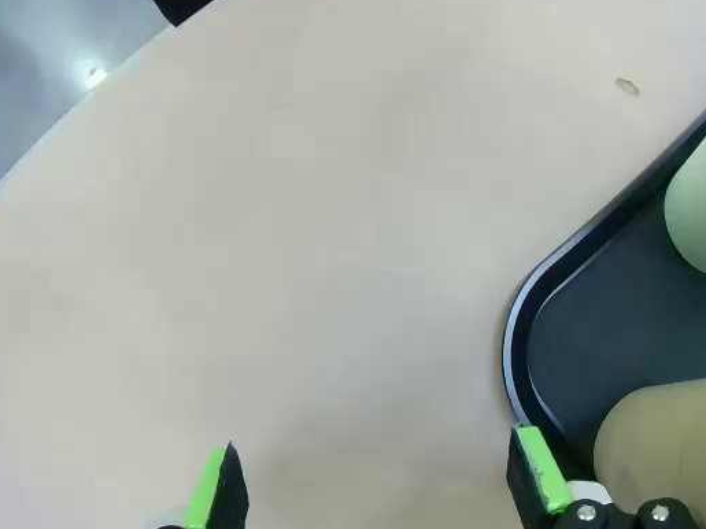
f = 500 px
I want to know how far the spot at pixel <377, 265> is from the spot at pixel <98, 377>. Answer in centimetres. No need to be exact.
18 centimetres

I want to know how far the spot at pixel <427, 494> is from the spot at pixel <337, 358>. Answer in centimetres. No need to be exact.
8 centimetres

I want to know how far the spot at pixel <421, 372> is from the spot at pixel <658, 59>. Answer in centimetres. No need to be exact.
25 centimetres

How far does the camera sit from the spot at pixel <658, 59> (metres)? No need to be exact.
0.26 metres

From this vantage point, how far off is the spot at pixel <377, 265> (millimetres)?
258 millimetres

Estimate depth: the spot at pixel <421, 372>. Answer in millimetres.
241 millimetres

